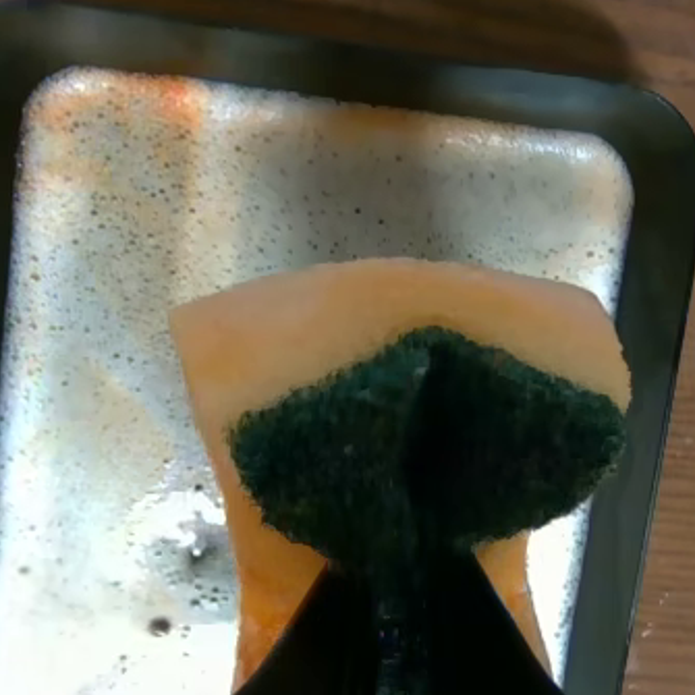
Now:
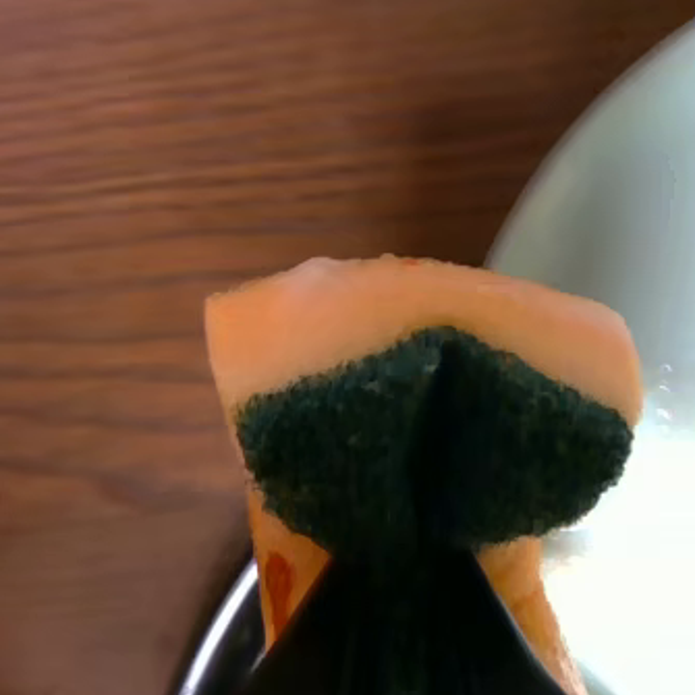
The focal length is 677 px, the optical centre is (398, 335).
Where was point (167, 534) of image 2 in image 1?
out of view
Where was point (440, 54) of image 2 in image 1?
out of view
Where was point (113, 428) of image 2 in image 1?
out of view
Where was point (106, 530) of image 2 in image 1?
out of view
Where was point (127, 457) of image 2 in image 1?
out of view
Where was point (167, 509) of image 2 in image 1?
out of view
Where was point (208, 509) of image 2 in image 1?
out of view
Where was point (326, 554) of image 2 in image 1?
on the gripper
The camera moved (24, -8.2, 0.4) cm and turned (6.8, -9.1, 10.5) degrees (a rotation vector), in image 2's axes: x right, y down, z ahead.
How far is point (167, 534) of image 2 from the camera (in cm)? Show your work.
Same point in image 1: out of view, so can't triangulate
Estimated depth ≈ 18.1 cm
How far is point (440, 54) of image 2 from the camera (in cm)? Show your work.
Same point in image 1: out of view, so can't triangulate
Estimated depth ≈ 17.3 cm
